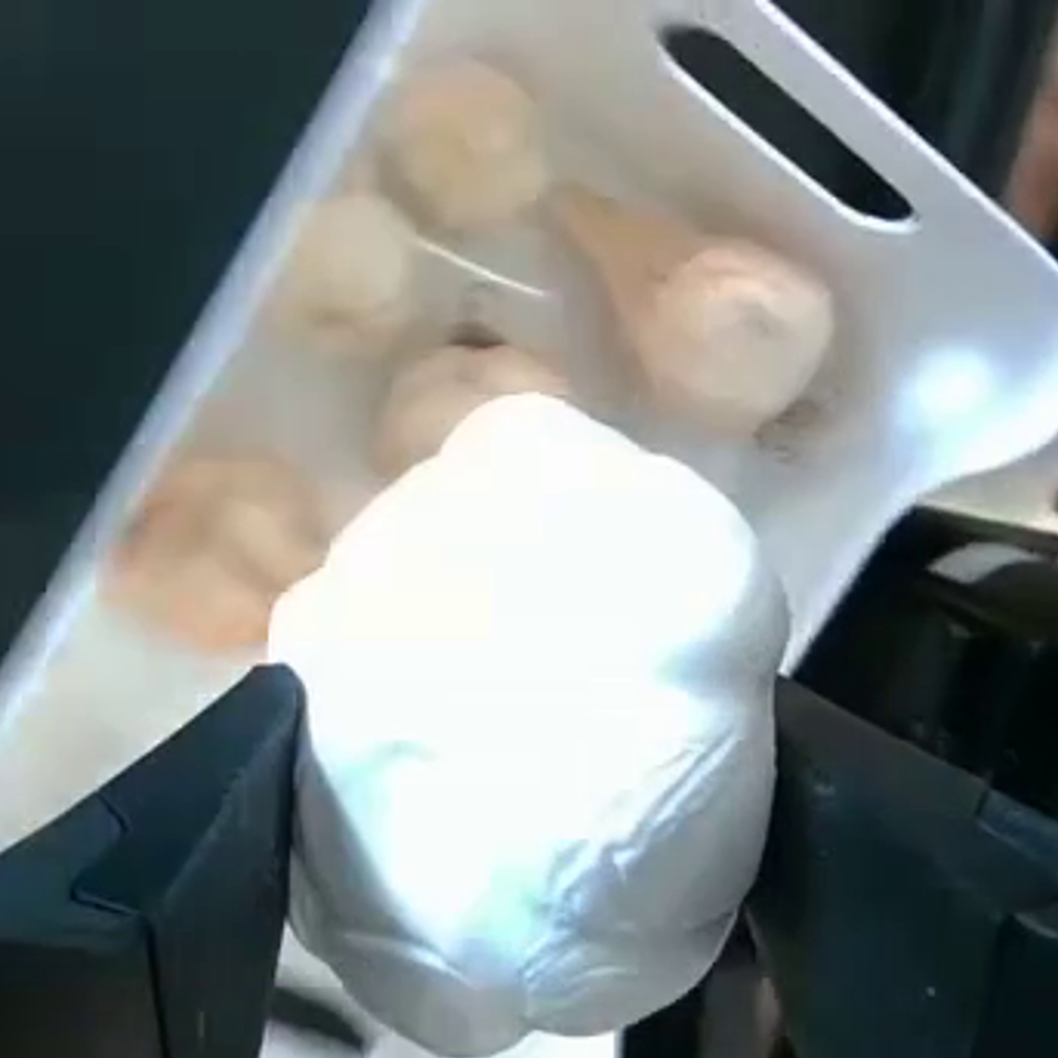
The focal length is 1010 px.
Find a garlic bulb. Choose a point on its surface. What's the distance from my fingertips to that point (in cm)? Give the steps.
Where the fingertips would meet: at (541, 727), depth ≈ 10.9 cm
Garlic bulb: at (726, 309), depth ≈ 19.6 cm
Ahead = object depth - fingertip depth = 19.6 - 10.9 = 8.7 cm
Right of the fingertips ≈ 4.5 cm
Down from the fingertips ≈ -6.6 cm
Total distance = sqrt(ahead^2 + right^2 + down^2) = sqrt(8.7^2 + 4.5^2 + (-6.6)^2) = 11.8 cm
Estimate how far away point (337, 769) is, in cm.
8.9
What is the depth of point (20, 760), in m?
0.249
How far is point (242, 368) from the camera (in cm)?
22.7
